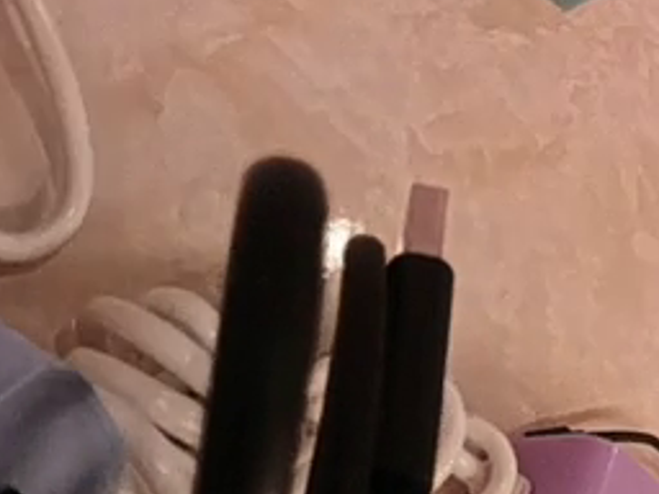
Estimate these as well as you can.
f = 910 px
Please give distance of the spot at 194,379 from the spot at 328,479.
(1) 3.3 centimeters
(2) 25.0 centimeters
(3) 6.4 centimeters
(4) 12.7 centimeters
(4) 12.7 centimeters
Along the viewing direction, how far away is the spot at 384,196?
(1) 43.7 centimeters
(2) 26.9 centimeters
(2) 26.9 centimeters
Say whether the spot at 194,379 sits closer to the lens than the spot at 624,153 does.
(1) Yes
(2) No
(1) Yes
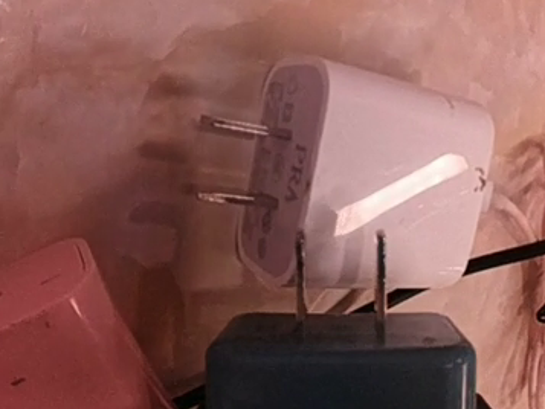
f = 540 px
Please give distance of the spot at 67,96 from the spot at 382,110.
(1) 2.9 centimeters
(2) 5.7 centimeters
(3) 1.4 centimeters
(2) 5.7 centimeters
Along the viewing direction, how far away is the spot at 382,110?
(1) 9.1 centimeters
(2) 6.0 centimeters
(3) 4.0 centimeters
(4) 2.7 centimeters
(1) 9.1 centimeters
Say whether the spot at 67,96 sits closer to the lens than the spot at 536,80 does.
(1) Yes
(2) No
(1) Yes
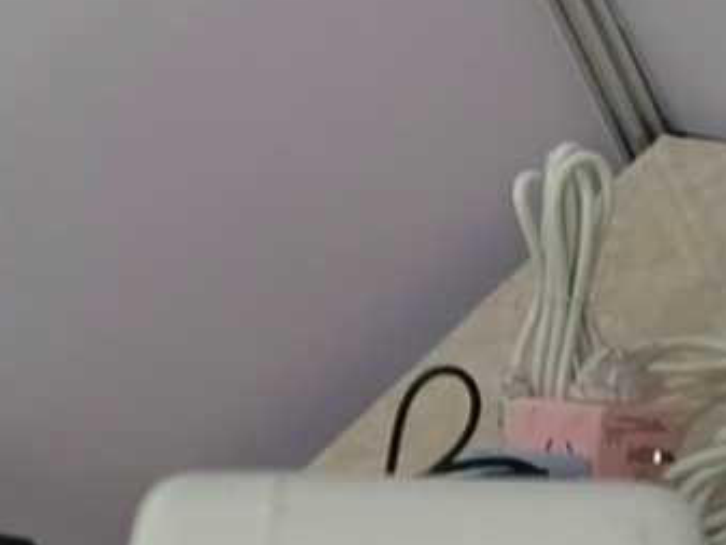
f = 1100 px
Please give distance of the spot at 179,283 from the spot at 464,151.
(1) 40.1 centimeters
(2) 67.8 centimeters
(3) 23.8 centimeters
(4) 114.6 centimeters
(3) 23.8 centimeters
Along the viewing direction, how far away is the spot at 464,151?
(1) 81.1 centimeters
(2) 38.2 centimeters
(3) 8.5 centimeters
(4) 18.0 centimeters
(1) 81.1 centimeters
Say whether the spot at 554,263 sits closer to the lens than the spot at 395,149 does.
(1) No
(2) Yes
(2) Yes
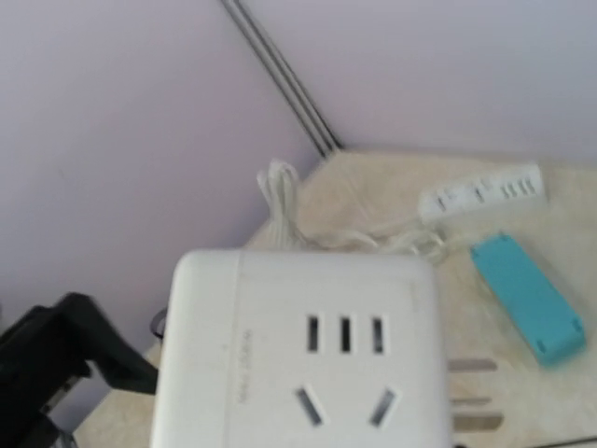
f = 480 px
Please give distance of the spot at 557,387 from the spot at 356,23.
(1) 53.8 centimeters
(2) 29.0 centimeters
(1) 53.8 centimeters
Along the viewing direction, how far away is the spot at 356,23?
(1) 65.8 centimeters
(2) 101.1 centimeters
(1) 65.8 centimeters
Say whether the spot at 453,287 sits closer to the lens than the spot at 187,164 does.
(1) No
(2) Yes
(2) Yes
